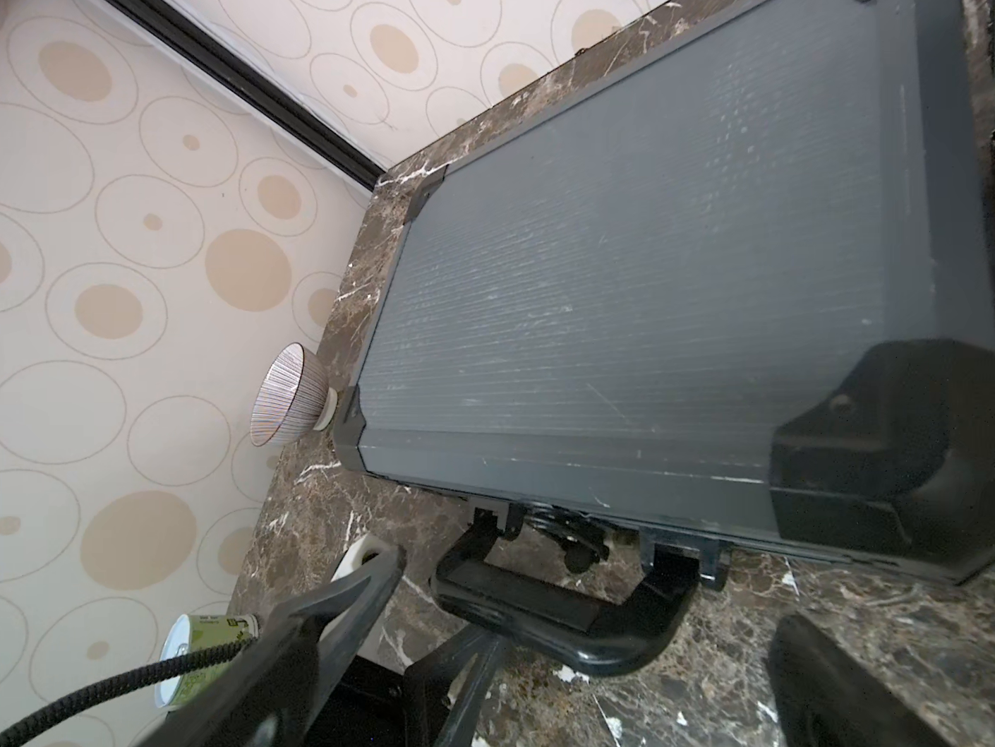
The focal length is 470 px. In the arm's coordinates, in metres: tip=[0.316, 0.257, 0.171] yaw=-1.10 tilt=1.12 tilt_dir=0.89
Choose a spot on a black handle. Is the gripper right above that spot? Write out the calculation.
Black handle: pixel (604, 637)
Spot straight below the gripper: (666, 647)
Offset right in the image ~ -0.034 m
Offset up in the image ~ 0.003 m
Image right, in the arm's axes = (cos(yaw), sin(yaw)) = (cos(-1.10), sin(-1.10)) = (0.454, -0.891)
Image up, in the arm's axes = (-sin(yaw), cos(yaw)) = (0.891, 0.454)
Move = offset right * image right + offset up * image up = -0.034 * (0.454, -0.891) + 0.003 * (0.891, 0.454) = (-0.013, 0.032) m
Goal = tip + move = (0.316, 0.257) + (-0.013, 0.032) = (0.303, 0.289) m
Distance to move = sqrt((-0.013)**2 + 0.032**2) = 0.035 m
Lined up (within 0.02 m)? 0.035 >= 0.02, so no
